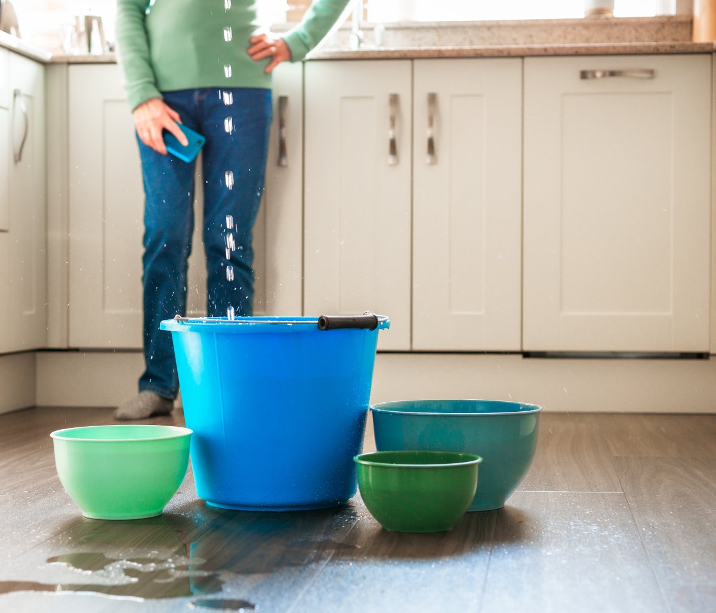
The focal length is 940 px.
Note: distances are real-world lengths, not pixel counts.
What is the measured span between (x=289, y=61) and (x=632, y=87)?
0.84m

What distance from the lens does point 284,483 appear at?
1.24 m

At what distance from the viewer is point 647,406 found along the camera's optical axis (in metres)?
2.34

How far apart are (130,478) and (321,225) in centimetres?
126

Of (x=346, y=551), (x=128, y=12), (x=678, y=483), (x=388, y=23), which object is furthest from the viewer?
(x=388, y=23)

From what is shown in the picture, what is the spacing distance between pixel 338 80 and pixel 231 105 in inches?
12.1

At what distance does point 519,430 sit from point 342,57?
4.49ft

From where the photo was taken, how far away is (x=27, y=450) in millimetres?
1742

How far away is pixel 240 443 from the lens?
124cm

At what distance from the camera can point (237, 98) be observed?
7.19 ft

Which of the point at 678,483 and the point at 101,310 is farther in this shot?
the point at 101,310

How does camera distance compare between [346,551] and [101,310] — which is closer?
[346,551]

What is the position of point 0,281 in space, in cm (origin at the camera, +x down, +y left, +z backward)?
(-6, 84, -221)

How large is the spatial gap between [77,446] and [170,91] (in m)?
1.24

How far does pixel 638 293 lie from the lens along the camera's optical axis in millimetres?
2285

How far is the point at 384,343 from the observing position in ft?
7.64

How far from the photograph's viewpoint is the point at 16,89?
7.45 ft

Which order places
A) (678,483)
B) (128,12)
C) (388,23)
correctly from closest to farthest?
(678,483) < (128,12) < (388,23)

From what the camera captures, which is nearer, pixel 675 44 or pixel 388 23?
pixel 675 44

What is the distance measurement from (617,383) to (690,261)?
344mm

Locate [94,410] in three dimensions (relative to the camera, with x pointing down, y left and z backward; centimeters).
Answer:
(26, 67, -238)

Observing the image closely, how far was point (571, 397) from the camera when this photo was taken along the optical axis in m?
2.35

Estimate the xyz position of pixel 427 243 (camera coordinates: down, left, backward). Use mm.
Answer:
(-157, -172, -2330)
